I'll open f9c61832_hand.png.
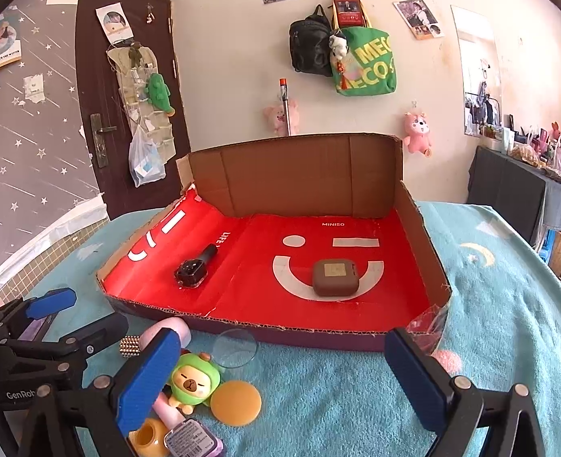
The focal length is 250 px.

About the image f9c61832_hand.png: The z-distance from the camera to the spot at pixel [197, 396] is 0.14 metres.
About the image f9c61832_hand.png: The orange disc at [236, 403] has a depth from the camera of 0.14 metres.
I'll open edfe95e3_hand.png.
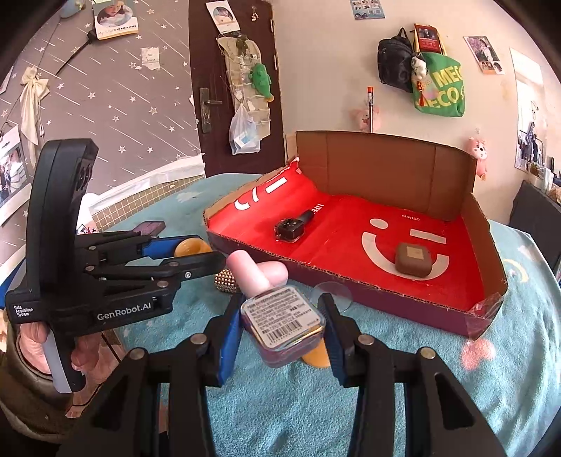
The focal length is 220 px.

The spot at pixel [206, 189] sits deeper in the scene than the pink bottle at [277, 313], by 0.47 metres.
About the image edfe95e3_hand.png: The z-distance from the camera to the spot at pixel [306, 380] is 0.15 metres.
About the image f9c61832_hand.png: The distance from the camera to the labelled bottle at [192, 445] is 0.11 metres.
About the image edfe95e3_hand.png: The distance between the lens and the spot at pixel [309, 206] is 0.40 metres.
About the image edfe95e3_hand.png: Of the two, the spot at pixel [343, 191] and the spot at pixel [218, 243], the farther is the spot at pixel [343, 191].
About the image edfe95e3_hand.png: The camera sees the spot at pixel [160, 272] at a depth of 0.12 metres.
